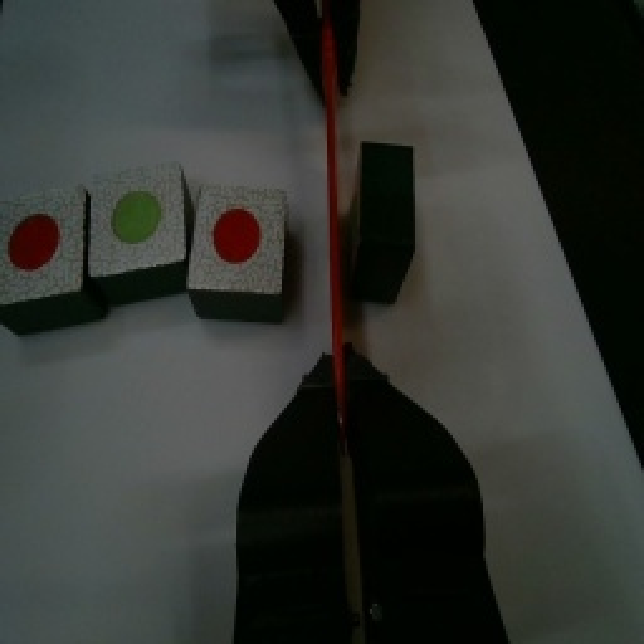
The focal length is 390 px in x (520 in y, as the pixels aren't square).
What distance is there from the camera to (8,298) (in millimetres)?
128

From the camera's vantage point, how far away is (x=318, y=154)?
17.1 cm

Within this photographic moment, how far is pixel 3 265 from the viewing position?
0.13 metres

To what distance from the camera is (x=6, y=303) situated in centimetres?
12.7

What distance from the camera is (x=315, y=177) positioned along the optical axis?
168 millimetres
